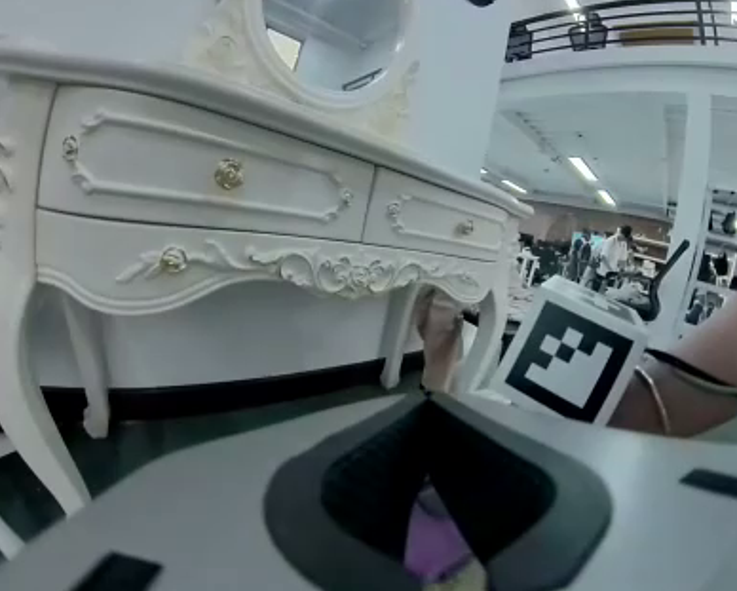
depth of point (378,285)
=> 46.3 cm
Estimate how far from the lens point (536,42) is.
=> 231.6 cm
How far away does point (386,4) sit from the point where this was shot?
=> 62.9 cm
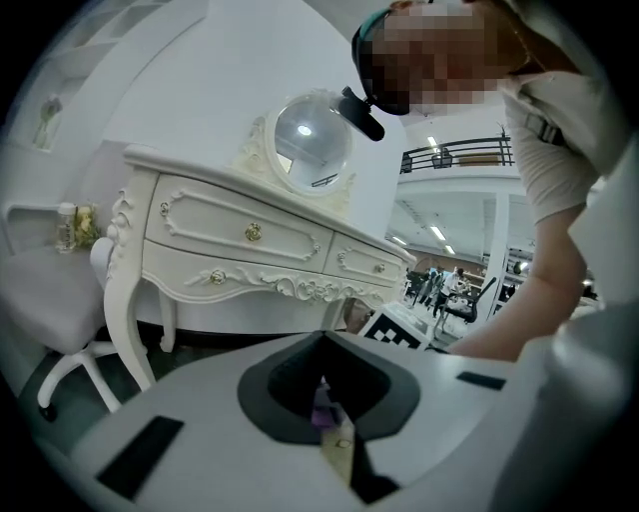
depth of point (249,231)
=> 25.9 cm
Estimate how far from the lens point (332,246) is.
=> 39.5 cm
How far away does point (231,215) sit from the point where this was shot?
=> 23.7 cm
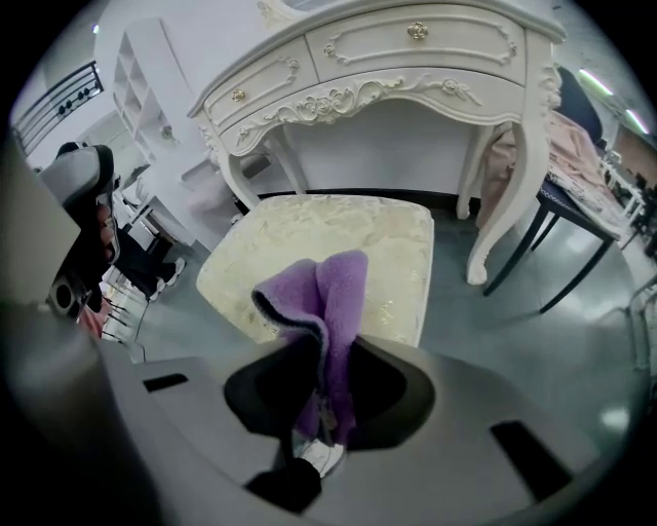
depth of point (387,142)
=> 57.8 cm
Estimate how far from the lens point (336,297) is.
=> 9.4 cm
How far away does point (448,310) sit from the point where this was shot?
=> 46.1 cm
